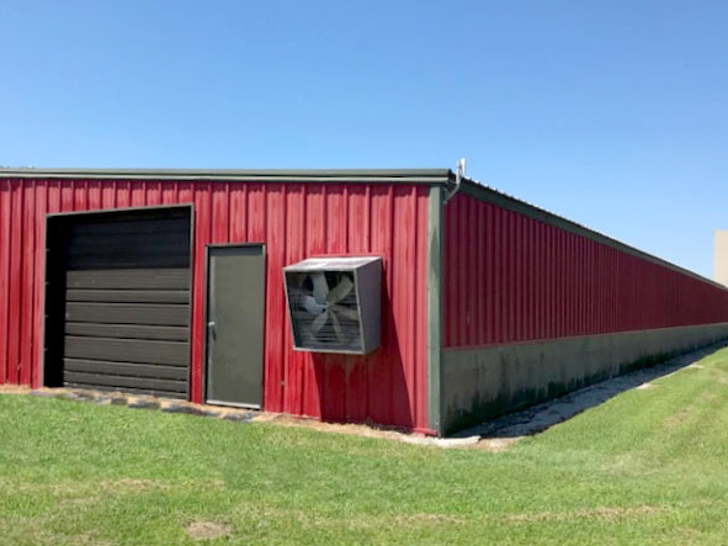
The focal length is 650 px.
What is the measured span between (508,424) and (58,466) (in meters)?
6.31

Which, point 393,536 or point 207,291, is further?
point 207,291

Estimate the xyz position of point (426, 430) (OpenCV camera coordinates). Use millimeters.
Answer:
(823, 2065, 8526)

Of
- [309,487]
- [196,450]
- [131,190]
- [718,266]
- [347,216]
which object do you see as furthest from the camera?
[718,266]

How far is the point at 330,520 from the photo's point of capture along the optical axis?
5.16m

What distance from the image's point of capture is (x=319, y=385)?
923 cm

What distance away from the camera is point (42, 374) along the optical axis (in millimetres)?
11312

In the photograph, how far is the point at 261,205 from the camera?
32.1 feet

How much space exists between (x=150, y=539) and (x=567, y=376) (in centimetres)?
1069

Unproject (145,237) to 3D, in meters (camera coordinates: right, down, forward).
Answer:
(-3.66, -0.60, 10.92)

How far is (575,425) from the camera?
9.59 m

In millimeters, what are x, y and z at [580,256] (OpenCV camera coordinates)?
(4862, -360, 14608)

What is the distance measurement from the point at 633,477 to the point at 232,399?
18.8 ft

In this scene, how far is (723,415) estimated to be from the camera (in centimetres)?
1011

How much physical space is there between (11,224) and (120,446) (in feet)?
21.1

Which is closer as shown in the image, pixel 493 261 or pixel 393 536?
pixel 393 536

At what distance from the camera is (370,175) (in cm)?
897

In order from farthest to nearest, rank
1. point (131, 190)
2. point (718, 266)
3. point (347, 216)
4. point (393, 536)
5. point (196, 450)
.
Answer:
point (718, 266) → point (131, 190) → point (347, 216) → point (196, 450) → point (393, 536)

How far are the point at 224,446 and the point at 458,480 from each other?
2.75 meters

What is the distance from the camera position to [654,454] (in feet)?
25.6

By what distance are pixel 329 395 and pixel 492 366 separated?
2.75 metres

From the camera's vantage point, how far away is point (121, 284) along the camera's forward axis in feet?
36.6

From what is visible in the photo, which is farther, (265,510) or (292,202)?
(292,202)
